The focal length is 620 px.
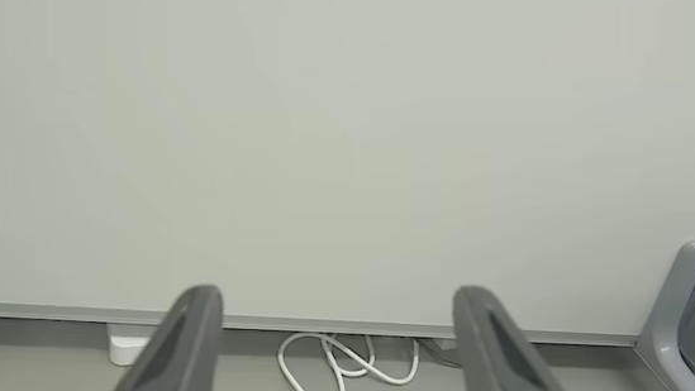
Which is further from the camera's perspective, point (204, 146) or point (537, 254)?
point (537, 254)

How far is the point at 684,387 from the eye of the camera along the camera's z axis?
0.786m

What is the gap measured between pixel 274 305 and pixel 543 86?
41.9 centimetres

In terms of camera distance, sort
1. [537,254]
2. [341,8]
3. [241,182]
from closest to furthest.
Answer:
[341,8] → [241,182] → [537,254]

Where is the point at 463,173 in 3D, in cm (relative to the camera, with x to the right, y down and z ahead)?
(13.9, -2.4, 73.4)

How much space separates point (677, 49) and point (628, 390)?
0.487 metres

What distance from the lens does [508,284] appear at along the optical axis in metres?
0.808

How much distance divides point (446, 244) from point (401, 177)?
112mm

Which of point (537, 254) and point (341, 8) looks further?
point (537, 254)

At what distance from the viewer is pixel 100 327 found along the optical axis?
853mm

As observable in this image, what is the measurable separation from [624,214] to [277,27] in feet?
1.594

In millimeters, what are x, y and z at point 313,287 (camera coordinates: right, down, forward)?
(-42, 119, 782)

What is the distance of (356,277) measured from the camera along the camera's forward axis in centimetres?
78.3

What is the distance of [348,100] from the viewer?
0.684 m

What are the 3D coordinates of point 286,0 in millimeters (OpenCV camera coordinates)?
(-59, -192, 634)

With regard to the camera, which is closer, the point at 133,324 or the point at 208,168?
the point at 208,168

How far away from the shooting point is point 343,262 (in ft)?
2.530

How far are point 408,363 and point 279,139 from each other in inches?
15.16

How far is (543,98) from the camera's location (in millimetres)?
704

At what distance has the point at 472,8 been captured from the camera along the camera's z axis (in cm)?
65.4

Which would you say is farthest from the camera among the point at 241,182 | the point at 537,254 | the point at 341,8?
the point at 537,254

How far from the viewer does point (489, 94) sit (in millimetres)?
695

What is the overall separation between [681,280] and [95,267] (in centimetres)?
77.3
